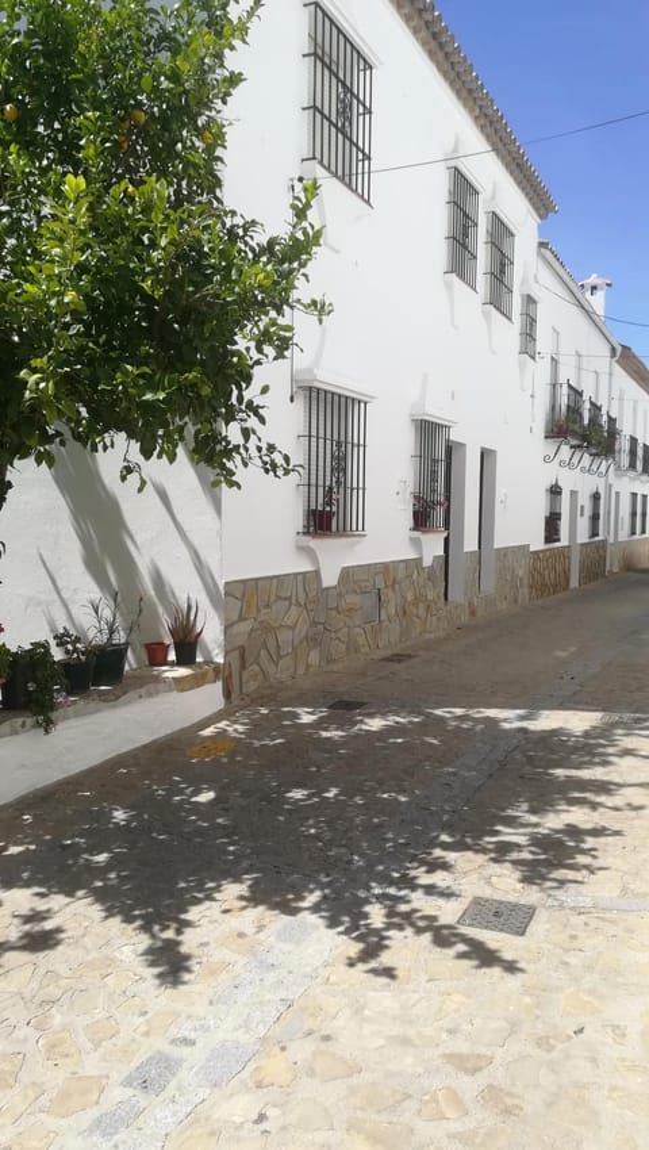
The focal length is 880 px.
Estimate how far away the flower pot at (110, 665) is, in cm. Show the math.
Edges: (110, 644), (110, 687)
True size ≈ 27.6 cm
Apparent size = 687 − 644 = 43 px
Depth = focal length × true size ÷ apparent size = 880 × 27.6 ÷ 43 = 564.8 cm
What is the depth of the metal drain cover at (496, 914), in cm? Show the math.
Edges: (463, 911), (531, 922)
True size ≈ 26.6 cm
Apparent size = √((531 − 463)² + (922 − 911)²) = 69 px
Depth = focal length × true size ÷ apparent size = 880 × 26.6 ÷ 69 = 339.2 cm
